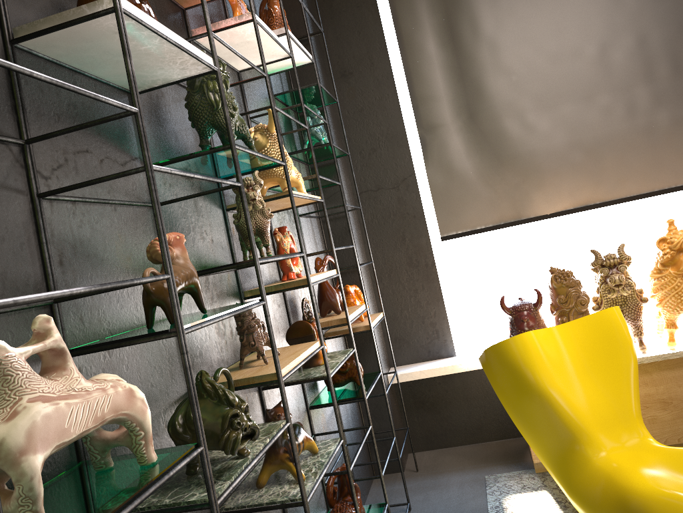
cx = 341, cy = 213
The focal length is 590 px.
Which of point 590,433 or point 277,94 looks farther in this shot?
point 277,94

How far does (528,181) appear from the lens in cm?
371

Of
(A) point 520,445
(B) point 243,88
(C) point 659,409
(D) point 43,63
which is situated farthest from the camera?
(A) point 520,445

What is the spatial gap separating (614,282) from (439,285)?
114cm

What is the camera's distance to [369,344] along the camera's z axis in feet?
11.9

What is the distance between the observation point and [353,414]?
3402 millimetres

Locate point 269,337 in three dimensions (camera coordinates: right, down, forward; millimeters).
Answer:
(-198, 342, 1630)

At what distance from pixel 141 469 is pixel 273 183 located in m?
1.43

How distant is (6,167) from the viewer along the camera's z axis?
1173 mm

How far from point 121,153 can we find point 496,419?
3.03 meters

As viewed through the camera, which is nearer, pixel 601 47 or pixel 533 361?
pixel 533 361

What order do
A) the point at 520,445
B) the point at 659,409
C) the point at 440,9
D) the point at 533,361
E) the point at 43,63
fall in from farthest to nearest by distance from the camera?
the point at 440,9 → the point at 520,445 → the point at 659,409 → the point at 533,361 → the point at 43,63

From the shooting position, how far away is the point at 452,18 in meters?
3.84

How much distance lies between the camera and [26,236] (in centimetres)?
118

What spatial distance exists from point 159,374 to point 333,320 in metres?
1.18

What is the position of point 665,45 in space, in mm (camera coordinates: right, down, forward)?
(1974, -1022, 3596)

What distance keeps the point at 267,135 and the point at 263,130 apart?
24 millimetres

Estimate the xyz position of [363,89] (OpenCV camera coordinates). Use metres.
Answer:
(0.15, -0.83, 3.96)

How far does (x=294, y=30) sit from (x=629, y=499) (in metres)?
3.05

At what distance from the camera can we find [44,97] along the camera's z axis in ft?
4.38

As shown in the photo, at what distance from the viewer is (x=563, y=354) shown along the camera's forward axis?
8.00ft

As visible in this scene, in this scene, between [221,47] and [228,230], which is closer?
[228,230]

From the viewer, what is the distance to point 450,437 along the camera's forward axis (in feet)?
12.4
